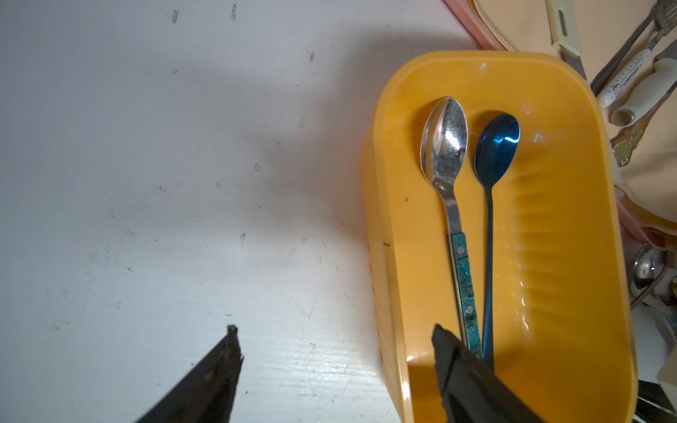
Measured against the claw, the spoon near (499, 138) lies right.
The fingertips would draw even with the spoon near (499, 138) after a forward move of 13.2 cm.
